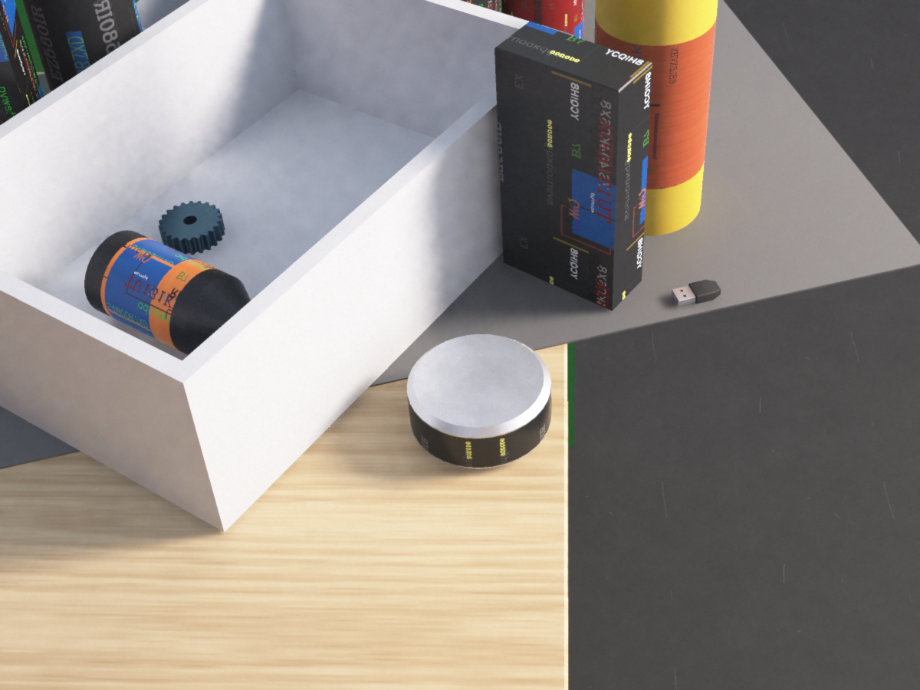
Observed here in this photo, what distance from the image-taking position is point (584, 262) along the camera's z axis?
2.882 feet

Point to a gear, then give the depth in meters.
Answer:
(192, 227), 0.952 meters

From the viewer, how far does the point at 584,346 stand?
2045mm

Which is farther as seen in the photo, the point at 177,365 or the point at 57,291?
the point at 57,291

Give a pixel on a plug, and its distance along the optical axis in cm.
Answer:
[696,292], 88.8 cm

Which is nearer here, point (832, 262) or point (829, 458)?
point (832, 262)

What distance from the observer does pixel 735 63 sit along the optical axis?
1093mm

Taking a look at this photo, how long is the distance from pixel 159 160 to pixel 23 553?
330 millimetres

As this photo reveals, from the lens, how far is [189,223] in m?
0.965

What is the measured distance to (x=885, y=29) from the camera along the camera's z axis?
2629 millimetres

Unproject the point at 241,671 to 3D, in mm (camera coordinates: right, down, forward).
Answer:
(-113, 169, 710)

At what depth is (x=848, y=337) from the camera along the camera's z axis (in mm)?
2029

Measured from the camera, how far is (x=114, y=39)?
3.188 feet

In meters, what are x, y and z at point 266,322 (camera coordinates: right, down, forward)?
(-0.104, -0.012, 0.734)

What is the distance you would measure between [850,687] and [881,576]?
0.171 m

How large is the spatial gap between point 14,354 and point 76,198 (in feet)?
0.566

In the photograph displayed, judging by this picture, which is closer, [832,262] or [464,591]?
[464,591]

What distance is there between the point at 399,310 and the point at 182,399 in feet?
0.609

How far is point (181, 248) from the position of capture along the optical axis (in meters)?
0.947
